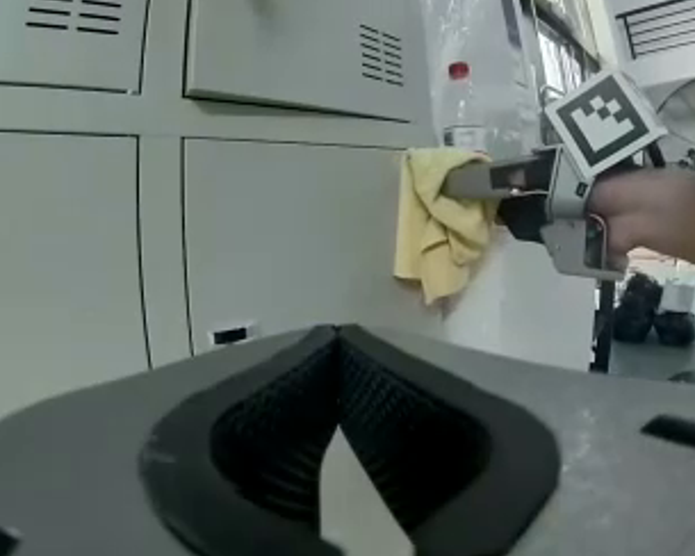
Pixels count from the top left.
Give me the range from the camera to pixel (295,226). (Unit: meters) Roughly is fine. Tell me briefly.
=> The z-distance from the camera to pixel (295,226) is 0.29 meters.
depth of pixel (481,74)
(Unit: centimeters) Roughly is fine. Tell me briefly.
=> Measured from the camera, pixel (481,74) is 57 centimeters away.
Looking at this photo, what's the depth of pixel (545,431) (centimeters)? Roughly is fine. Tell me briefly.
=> The distance between the lens and pixel (545,431) is 6 centimeters.
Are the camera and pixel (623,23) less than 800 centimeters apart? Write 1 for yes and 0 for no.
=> 1
